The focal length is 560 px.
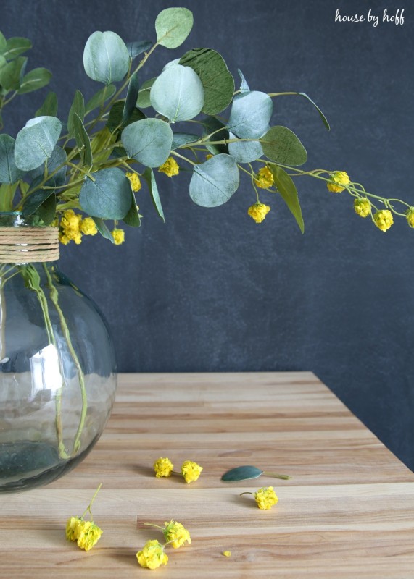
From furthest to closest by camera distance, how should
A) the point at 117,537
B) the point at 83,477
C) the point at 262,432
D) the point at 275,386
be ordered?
the point at 275,386
the point at 262,432
the point at 83,477
the point at 117,537

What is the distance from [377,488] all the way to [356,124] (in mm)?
787

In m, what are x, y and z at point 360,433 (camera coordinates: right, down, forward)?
(0.25, 0.23, 0.89)

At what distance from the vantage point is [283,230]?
1.23 meters

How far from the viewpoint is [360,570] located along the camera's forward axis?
1.78 ft

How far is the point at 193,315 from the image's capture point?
124 centimetres

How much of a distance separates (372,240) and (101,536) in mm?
886

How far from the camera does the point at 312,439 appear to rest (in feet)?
2.85

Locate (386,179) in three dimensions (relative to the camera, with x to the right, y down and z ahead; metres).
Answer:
(0.39, -0.24, 1.22)

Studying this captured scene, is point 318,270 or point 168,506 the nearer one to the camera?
point 168,506

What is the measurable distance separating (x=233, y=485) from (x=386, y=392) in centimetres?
70

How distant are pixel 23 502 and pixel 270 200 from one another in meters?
0.79

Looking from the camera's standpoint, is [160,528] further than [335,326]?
No

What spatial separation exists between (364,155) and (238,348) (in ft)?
1.66

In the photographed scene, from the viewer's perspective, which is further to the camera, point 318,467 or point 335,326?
point 335,326

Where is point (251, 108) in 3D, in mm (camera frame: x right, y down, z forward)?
(44, -180, 554)

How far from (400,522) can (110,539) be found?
320mm

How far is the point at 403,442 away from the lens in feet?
4.31

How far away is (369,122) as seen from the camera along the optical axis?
1.20m

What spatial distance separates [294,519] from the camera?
0.63 metres

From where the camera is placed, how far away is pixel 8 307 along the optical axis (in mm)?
608

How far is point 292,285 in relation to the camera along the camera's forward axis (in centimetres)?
125

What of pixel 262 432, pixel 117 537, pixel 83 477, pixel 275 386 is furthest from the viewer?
pixel 275 386
